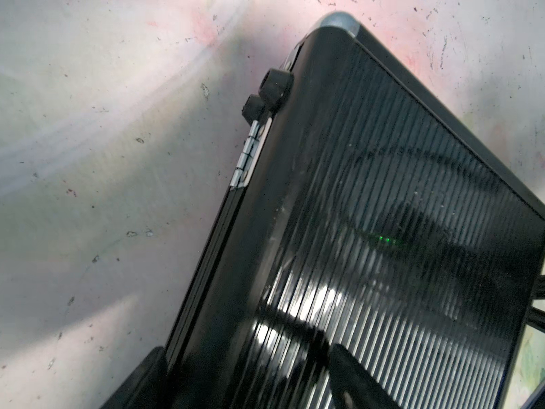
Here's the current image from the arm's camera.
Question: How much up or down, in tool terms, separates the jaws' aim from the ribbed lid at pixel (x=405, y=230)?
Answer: Up 32 mm.

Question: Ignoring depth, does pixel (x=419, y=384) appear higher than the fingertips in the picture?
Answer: No.

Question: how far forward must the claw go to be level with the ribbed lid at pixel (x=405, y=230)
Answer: ~28 mm.

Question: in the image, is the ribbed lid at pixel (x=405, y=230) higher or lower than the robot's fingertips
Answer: Higher.

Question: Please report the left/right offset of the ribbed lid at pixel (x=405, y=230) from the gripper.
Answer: Right 71 mm.

